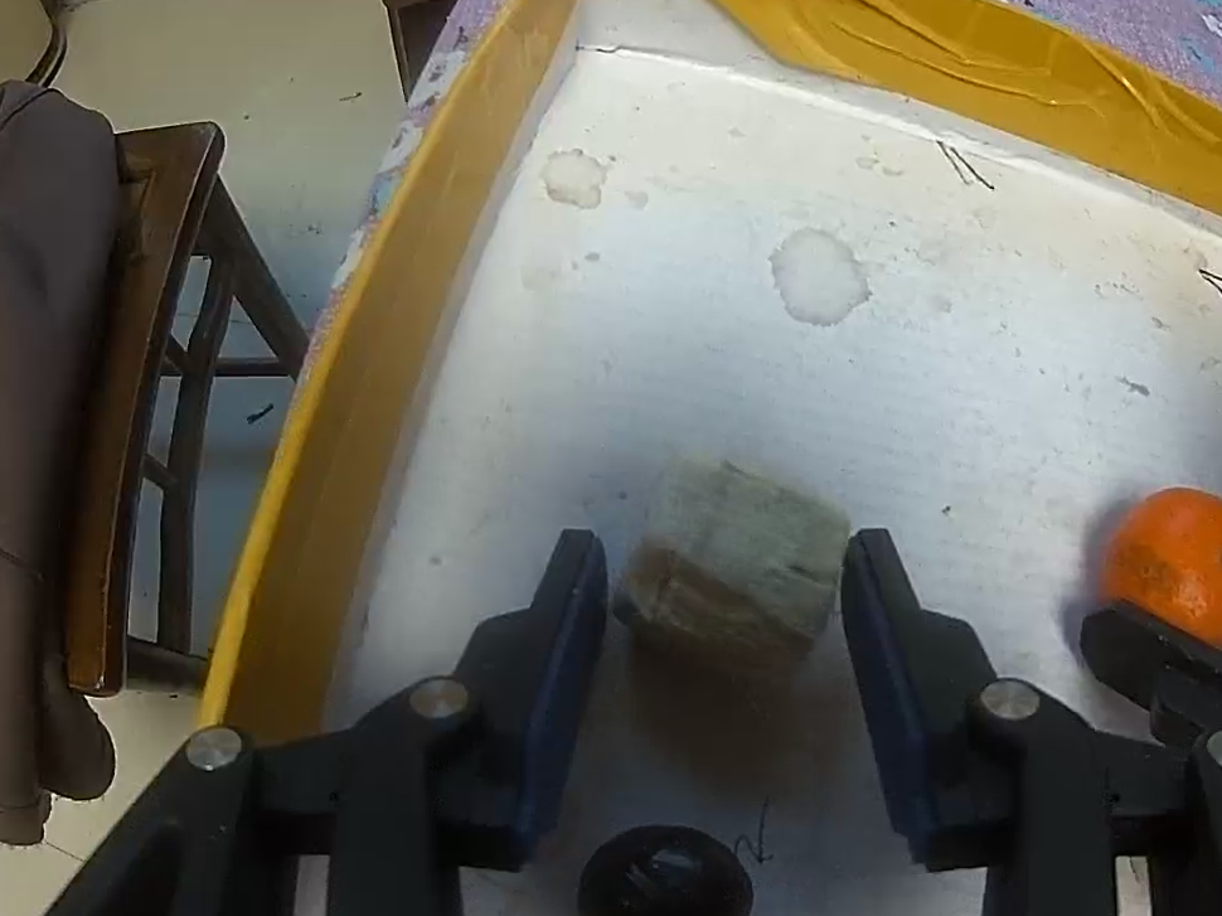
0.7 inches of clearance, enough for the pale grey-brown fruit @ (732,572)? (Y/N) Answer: N
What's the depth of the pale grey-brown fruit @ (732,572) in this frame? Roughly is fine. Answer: 10 centimeters
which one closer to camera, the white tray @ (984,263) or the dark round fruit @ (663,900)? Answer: the dark round fruit
